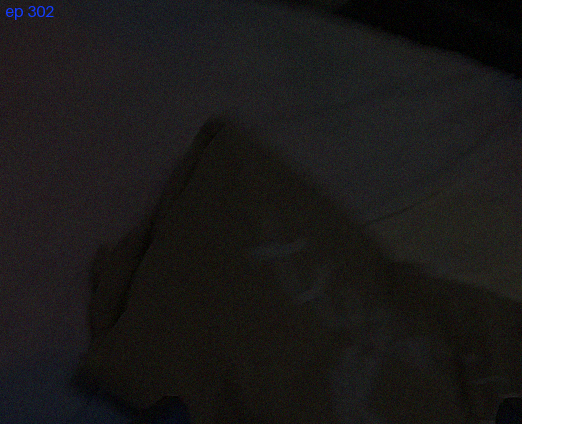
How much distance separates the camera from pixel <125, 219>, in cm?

approx. 37.2 cm

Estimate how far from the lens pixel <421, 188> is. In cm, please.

approx. 56.4 cm

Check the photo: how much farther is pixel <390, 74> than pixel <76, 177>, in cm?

approx. 32.8 cm

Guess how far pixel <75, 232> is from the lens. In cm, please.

approx. 34.7 cm

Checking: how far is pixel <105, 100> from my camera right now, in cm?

approx. 44.2 cm

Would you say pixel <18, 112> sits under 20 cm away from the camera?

no

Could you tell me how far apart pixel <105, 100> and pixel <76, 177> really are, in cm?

approx. 8.7 cm

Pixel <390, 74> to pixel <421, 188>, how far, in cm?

approx. 20.3 cm

